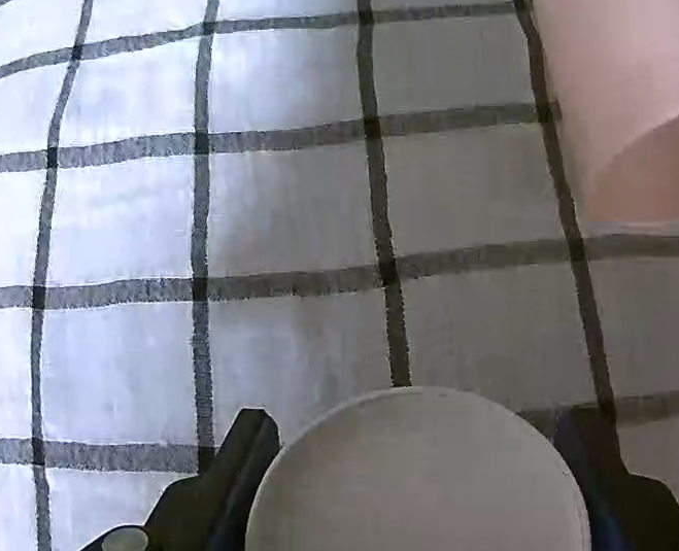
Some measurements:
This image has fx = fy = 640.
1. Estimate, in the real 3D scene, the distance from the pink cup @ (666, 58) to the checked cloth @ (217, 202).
14.6 cm
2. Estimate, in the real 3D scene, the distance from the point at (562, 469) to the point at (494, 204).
12.8 cm
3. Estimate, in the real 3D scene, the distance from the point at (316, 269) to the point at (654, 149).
11.0 cm
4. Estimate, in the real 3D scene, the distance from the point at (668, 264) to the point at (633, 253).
1.3 cm
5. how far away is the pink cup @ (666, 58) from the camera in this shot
14.1 cm
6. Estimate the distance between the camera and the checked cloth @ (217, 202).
21.0 cm
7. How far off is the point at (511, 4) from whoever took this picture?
23.0 cm
